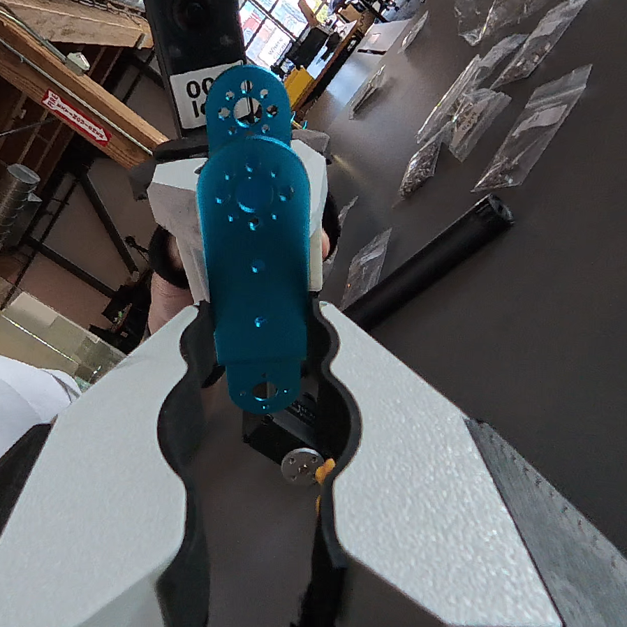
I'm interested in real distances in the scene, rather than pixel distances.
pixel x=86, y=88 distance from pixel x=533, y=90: 379.2 centimetres
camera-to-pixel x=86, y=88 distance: 354.3 centimetres
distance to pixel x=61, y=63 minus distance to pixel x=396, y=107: 292.6 centimetres
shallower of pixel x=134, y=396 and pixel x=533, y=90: pixel x=134, y=396
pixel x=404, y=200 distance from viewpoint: 38.8 centimetres
